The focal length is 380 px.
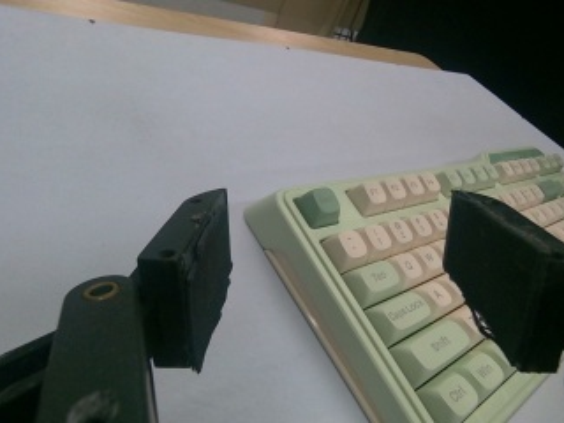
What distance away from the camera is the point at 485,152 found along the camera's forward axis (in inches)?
13.55

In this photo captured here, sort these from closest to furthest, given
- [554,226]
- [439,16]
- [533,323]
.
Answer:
[533,323] → [554,226] → [439,16]

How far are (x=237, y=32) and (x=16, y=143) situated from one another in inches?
12.09

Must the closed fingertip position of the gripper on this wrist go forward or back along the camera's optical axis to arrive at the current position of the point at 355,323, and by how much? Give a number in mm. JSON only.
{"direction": "forward", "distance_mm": 52}

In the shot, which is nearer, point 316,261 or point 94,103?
point 316,261

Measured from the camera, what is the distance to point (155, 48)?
12.57 inches

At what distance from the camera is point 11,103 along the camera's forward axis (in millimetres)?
217

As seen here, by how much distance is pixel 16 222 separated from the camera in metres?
0.168

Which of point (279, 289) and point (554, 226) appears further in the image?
point (554, 226)

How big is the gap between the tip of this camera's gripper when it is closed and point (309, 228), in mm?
78

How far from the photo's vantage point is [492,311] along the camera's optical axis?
85 millimetres

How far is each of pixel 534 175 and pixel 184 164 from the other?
1.020 ft

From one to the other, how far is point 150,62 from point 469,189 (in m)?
0.261

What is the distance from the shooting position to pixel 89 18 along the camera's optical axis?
317 mm

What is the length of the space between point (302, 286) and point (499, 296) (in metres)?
0.110

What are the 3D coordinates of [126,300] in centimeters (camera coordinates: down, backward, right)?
(1.5, -6.7, -2.7)

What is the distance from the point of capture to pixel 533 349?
0.073m

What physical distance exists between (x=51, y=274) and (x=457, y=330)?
0.177 metres

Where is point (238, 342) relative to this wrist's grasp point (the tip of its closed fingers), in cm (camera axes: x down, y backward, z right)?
(5.4, -5.3, -3.3)

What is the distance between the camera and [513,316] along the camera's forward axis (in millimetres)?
77

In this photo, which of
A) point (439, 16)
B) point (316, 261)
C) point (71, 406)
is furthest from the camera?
point (439, 16)

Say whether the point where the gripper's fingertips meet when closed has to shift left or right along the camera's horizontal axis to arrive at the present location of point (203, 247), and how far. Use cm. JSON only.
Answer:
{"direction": "left", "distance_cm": 3.1}

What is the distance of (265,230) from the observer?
0.204 meters

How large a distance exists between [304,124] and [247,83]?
0.206 ft

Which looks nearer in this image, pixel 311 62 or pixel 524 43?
pixel 311 62

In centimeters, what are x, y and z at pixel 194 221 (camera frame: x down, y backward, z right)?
(0.2, -8.7, -1.9)

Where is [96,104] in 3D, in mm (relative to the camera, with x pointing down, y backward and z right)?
(-66, -242, -115)
